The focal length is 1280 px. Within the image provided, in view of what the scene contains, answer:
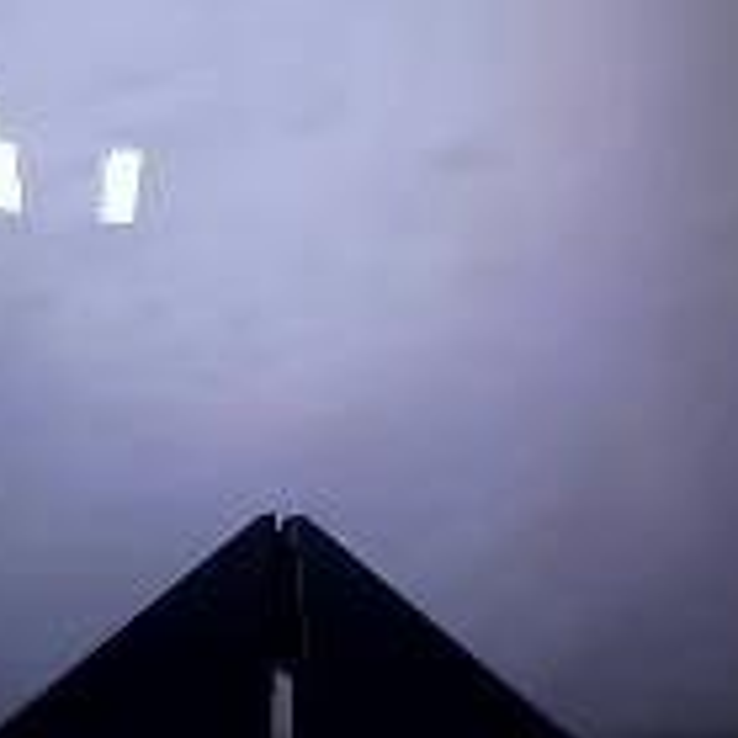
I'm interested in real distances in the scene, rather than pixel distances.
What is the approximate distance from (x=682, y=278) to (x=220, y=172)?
16.6cm

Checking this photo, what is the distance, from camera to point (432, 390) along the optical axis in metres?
0.443

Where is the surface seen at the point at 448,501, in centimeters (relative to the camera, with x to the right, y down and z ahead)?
(2.8, 4.7, 45.9)

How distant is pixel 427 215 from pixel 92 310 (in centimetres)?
11.4

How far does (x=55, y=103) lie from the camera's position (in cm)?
38.1

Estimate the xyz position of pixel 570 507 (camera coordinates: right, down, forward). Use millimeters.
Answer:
(73, 50, 471)

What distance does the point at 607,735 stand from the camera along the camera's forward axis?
0.509 metres

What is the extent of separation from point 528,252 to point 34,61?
173 mm

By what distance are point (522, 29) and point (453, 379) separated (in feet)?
0.390

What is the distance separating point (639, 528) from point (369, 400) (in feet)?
0.387

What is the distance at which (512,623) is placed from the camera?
482 mm

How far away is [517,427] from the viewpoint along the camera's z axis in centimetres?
45.5

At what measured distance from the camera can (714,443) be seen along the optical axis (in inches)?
18.75

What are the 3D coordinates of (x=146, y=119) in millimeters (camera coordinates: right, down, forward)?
(-69, -77, 389)

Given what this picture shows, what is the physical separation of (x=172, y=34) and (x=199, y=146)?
0.035m

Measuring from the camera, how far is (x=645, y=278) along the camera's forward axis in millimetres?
448

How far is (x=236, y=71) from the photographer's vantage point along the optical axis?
39.1 centimetres

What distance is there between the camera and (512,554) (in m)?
0.472
